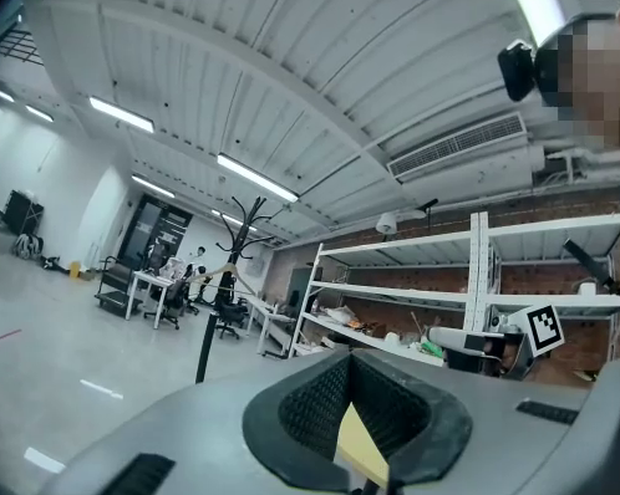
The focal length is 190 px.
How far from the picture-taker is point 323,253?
2551 millimetres

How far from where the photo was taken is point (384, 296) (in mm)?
1981

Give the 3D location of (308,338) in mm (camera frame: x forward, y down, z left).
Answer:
(3098, 1599, 68)

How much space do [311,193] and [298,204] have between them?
47.5 cm

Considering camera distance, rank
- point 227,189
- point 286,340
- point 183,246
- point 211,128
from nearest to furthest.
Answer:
point 211,128 → point 286,340 → point 227,189 → point 183,246

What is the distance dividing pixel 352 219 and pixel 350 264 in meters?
1.19

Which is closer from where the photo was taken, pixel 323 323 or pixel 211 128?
pixel 323 323

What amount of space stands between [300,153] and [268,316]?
8.999ft

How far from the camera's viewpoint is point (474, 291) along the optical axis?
813 mm

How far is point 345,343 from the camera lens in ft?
7.21

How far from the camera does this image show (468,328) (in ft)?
2.51

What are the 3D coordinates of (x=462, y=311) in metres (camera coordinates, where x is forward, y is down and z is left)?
(1.295, 0.574, -1.357)

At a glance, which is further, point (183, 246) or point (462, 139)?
point (183, 246)

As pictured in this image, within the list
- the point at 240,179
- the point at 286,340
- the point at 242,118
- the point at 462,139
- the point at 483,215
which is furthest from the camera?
the point at 286,340

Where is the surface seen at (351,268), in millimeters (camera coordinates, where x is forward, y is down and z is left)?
(2871, 320, -646)

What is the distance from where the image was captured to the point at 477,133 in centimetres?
99.6

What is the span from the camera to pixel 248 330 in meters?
4.22

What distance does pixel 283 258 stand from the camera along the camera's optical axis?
584.3 cm

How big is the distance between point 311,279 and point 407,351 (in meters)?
1.60

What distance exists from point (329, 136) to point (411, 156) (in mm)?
927

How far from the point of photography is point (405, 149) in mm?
1737

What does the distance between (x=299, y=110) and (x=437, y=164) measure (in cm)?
147.9
